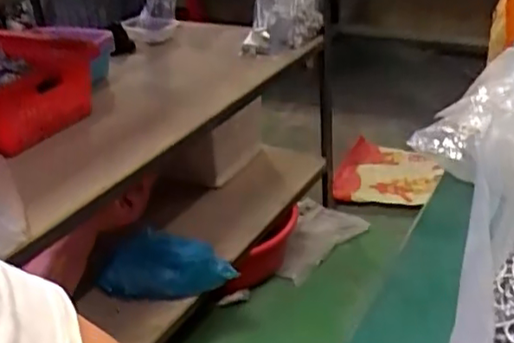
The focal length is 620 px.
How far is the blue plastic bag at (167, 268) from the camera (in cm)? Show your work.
Edge pixels: (101, 269), (238, 274)
True span ≈ 30.0 cm
Span in the image = √((238 - 101)² + (274 - 269)²) = 137 px
Depth = focal length · true span / span in the image = 620 · 30.0 / 137 = 135.8 cm
